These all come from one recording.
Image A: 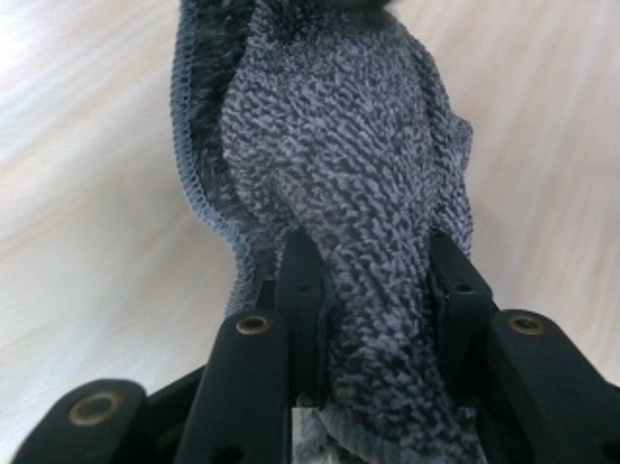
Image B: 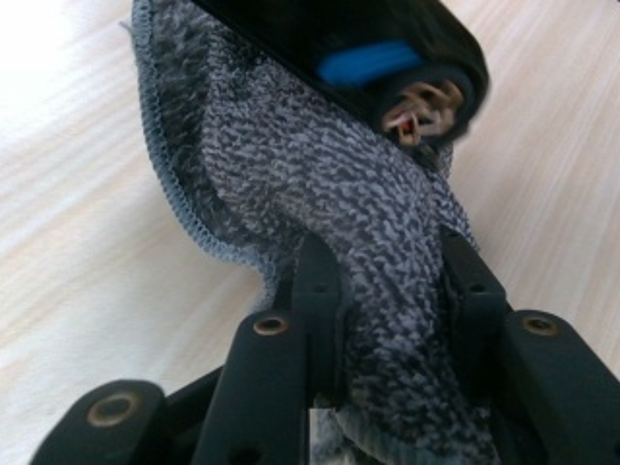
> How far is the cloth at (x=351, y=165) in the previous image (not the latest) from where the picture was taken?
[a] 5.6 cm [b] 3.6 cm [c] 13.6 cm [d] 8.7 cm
d
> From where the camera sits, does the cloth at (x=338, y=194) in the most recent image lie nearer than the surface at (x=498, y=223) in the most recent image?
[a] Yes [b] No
a
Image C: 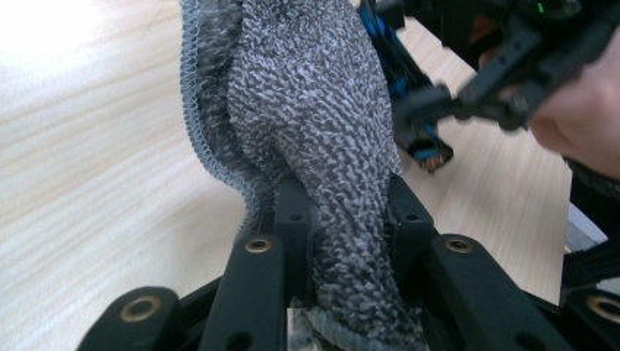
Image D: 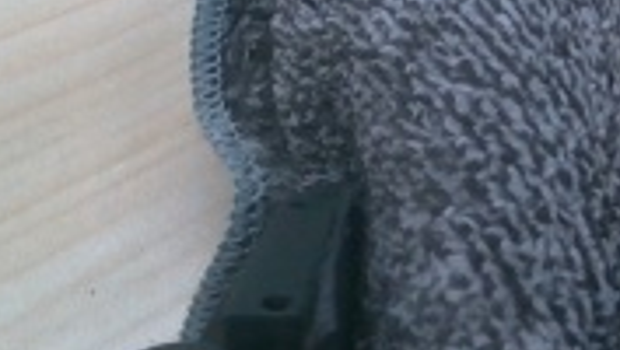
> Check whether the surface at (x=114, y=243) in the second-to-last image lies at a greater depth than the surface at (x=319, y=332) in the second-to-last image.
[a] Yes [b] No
a
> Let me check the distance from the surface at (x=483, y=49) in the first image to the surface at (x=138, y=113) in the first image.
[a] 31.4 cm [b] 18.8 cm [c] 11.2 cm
b
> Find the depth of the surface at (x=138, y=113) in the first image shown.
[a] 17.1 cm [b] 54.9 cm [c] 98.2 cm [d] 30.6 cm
a
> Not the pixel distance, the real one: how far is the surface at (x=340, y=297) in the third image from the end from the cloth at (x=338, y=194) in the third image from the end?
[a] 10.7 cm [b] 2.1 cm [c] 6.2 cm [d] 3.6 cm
b
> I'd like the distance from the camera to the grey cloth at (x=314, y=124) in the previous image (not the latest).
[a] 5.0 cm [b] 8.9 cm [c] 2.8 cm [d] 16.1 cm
b
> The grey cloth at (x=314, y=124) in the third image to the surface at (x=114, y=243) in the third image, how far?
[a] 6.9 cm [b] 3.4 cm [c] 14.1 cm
c
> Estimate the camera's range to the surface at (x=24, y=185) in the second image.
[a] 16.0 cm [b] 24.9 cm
a
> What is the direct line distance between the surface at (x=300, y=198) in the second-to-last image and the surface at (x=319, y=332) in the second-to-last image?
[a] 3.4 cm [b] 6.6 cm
a
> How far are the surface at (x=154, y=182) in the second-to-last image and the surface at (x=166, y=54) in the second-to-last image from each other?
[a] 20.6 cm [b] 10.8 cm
b
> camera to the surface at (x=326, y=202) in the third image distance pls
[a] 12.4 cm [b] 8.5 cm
b
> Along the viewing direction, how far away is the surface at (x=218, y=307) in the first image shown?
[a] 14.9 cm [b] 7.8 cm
a
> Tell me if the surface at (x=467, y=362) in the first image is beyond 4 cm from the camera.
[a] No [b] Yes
b
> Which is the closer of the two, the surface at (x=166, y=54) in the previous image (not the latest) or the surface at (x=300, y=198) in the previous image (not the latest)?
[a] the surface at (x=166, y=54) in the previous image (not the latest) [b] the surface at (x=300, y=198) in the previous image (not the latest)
b
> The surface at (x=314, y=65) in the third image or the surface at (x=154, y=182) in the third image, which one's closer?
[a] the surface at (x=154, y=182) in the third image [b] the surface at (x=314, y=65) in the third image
b
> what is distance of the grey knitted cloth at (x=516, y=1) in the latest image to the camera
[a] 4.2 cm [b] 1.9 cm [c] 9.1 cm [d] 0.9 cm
c
